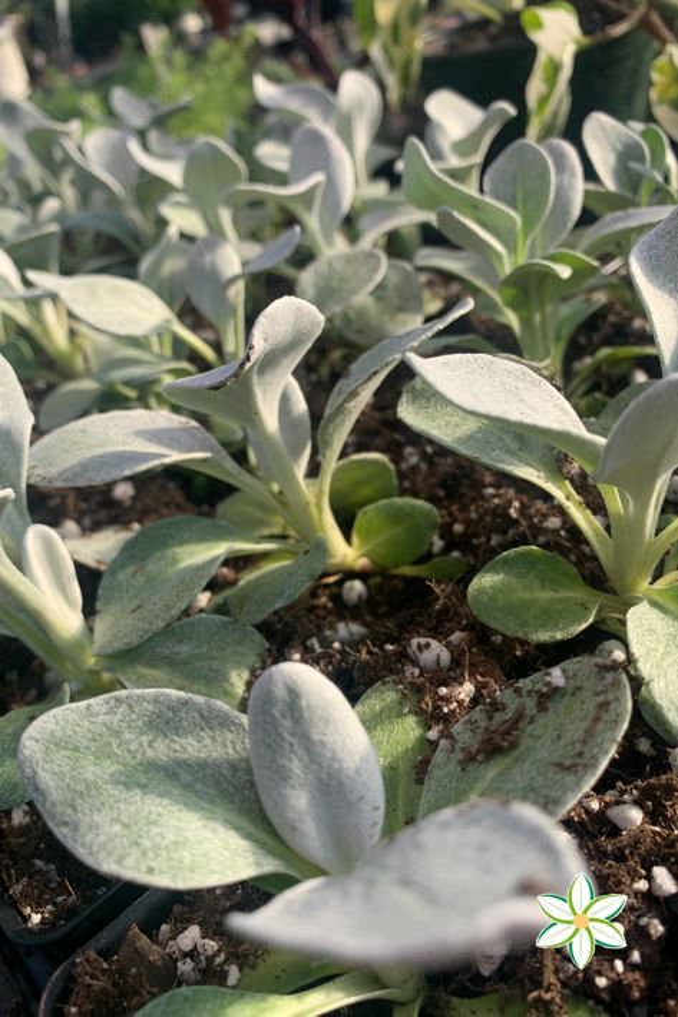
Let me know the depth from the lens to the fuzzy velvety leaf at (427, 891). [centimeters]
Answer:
19.2
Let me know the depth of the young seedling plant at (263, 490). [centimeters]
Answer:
34.5
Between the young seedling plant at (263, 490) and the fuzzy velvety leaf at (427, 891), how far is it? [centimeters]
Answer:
16.6
